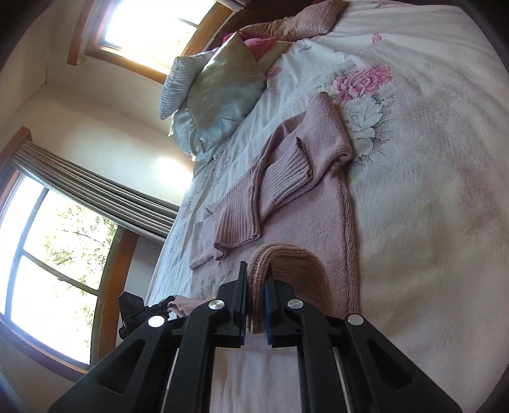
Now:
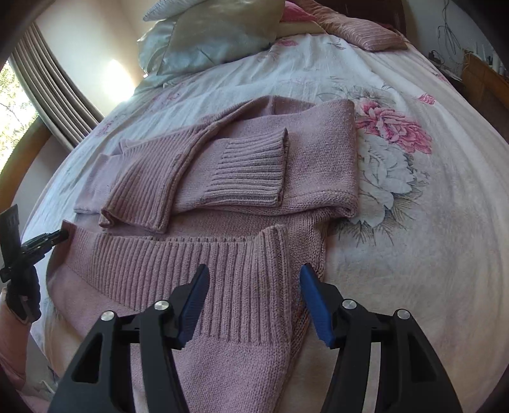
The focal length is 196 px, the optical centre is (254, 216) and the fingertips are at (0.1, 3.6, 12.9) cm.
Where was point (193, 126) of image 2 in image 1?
[249, 169]
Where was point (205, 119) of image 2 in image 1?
[254, 161]
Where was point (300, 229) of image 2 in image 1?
[327, 183]
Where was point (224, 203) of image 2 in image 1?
[285, 196]
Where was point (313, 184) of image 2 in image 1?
[323, 155]
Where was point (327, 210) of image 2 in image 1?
[336, 163]
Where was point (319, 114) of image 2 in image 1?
[309, 115]
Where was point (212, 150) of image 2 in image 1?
[267, 175]
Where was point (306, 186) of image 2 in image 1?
[321, 159]
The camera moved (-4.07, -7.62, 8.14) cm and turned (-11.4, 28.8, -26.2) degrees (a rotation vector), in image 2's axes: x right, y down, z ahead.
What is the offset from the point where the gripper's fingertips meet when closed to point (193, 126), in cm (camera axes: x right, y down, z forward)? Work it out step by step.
Same point in image 1: (249, 169)
Lens distortion: too large to triangulate
Estimated depth ≈ 23.5 cm
Right of the camera ≈ -8.2 cm
Down from the camera ≈ -12.2 cm
From the fingertips = (right, down, depth) - fingertips = (-8.2, -12.2, 23.5) - (0.1, 3.6, 12.9) = (-8.3, -15.8, 10.6) cm
Is that point where the fingertips would close? no
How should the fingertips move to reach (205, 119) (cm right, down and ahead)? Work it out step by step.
Same point in image 1: (254, 161)
Lens distortion: too large to triangulate
Estimated depth ≈ 23.9 cm
Right of the camera ≈ -6.7 cm
Down from the camera ≈ -13.3 cm
From the fingertips = (right, down, depth) - fingertips = (-6.7, -13.3, 23.9) - (0.1, 3.6, 12.9) = (-6.8, -16.9, 11.0) cm
Is that point where the fingertips would close? no
